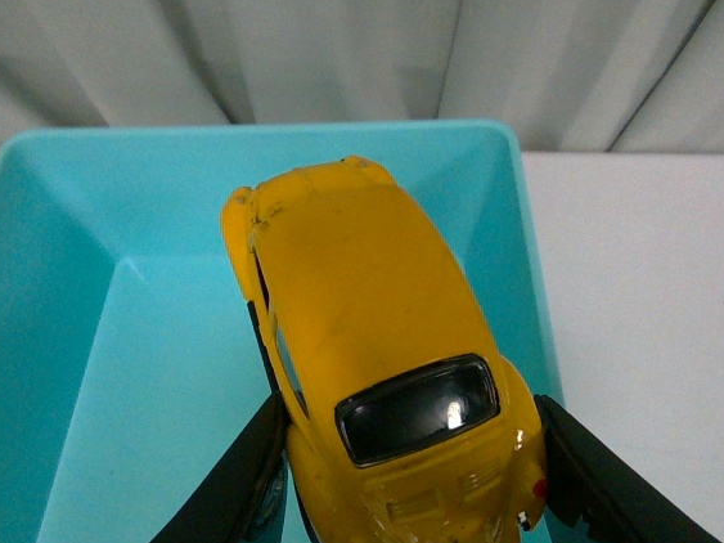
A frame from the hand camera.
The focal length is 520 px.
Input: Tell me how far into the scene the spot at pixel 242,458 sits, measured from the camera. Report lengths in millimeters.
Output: 75 millimeters.
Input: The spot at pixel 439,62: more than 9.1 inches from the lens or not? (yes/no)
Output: Yes.
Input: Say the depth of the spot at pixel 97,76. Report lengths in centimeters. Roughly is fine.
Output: 30 centimeters.
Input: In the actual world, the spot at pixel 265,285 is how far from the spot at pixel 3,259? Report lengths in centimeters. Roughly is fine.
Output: 21 centimeters.
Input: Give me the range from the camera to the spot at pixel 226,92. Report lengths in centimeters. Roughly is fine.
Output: 33 centimeters.
